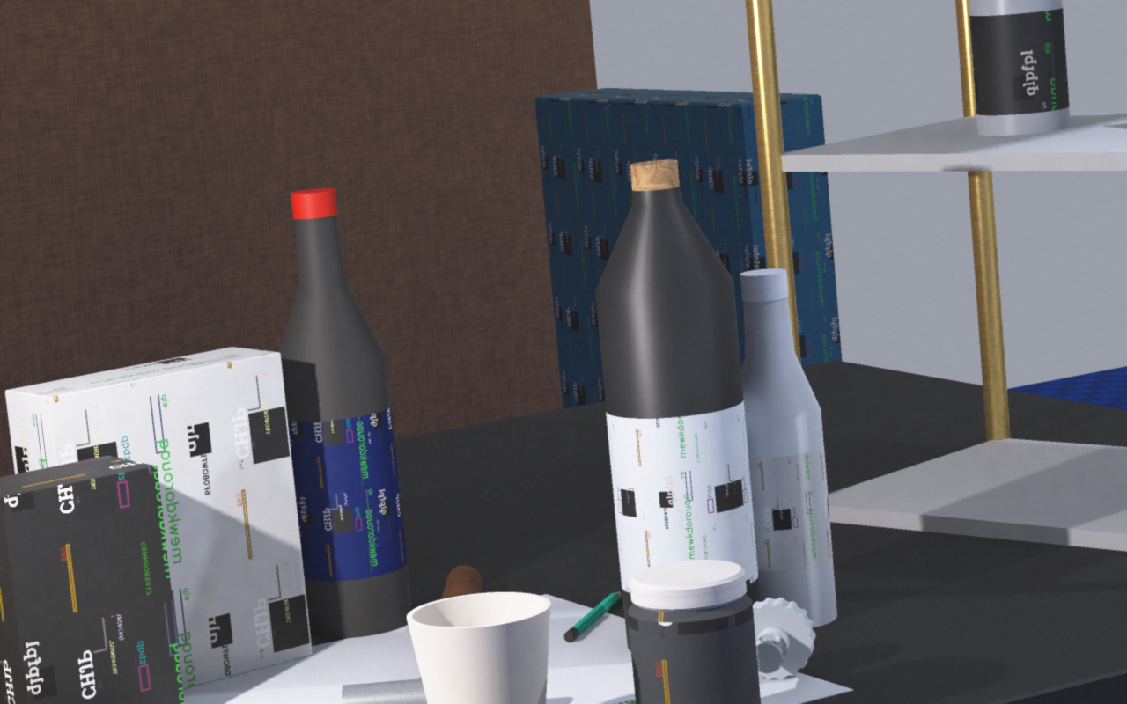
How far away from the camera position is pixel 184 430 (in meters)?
1.935

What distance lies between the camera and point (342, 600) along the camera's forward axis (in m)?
2.041

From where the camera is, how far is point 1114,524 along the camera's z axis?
2.123 meters

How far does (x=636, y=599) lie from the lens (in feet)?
5.616

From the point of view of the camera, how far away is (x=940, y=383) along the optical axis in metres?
2.828

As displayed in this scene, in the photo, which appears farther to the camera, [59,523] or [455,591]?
[455,591]

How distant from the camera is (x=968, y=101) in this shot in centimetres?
242.5

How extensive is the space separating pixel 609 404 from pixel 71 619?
1.191 feet

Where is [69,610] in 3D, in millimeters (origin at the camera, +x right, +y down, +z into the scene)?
(-296, 155, 1811)

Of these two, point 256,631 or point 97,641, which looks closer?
point 97,641

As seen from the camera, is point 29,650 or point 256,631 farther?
point 256,631

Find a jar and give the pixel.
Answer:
(693, 634)

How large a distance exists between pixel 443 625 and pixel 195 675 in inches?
10.92

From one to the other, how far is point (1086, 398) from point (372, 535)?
18.144 ft

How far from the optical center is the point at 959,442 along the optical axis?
2.535 metres

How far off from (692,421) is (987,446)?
2.016 ft

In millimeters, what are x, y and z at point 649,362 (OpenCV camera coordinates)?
(54, 6, 1883)

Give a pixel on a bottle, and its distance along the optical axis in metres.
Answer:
(784, 456), 1.941 metres

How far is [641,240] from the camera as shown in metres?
1.889
